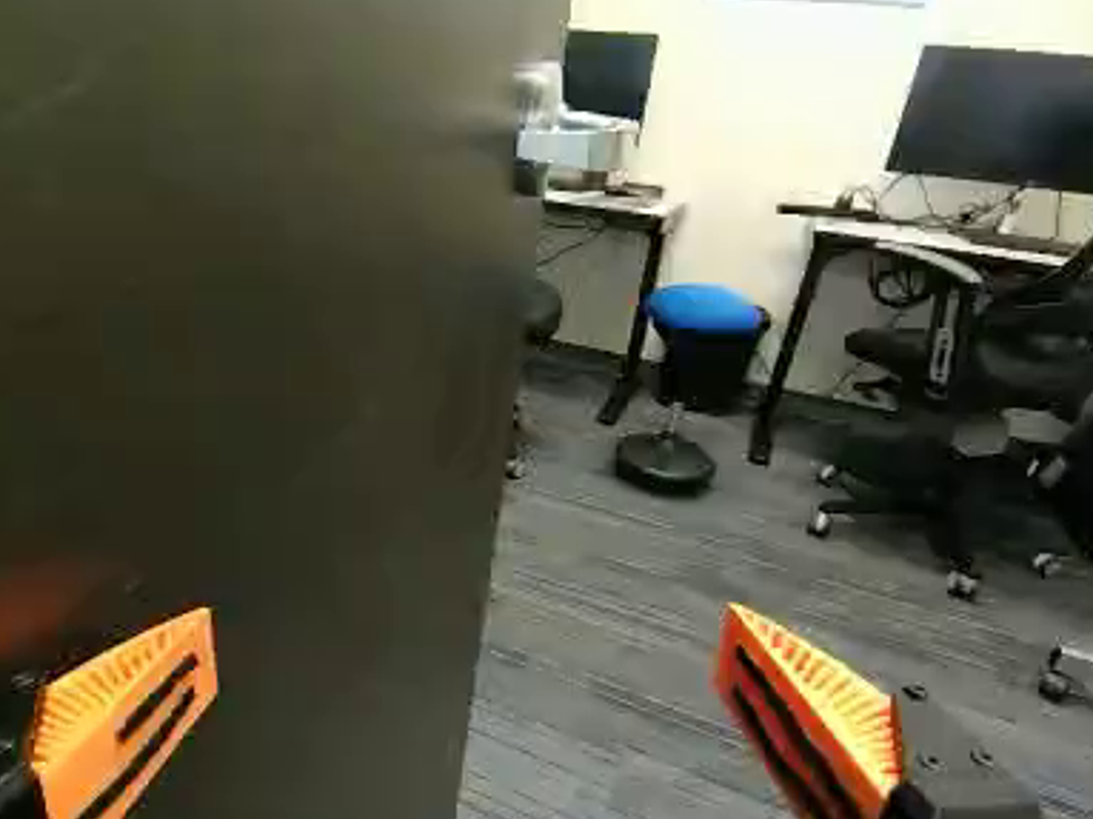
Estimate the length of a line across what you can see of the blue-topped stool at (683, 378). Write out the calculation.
Actual span ≈ 61.8 cm
Endpoints: (644, 487), (717, 286)
Apparent span = √((717 - 644)² + (487 - 286)²) = 214 px
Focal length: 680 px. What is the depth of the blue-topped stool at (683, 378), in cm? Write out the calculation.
Depth = focal length × actual span / apparent span = 680 × 61.8 / 214 = 196.4 cm
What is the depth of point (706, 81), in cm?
241.5
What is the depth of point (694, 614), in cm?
159.0
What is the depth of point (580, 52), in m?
2.37
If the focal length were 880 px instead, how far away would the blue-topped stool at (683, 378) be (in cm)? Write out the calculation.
Depth = focal length × actual span / apparent span = 880 × 61.8 / 214 = 254.1 cm
